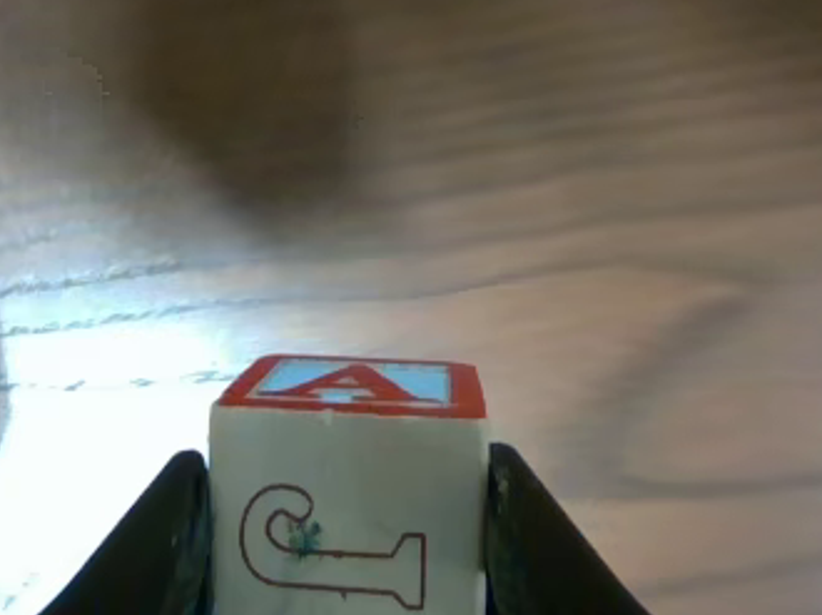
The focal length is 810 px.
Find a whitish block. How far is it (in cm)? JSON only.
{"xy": [347, 436], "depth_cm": 8.3}
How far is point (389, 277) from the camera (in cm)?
16.5
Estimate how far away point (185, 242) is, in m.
0.157
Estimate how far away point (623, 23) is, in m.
0.164
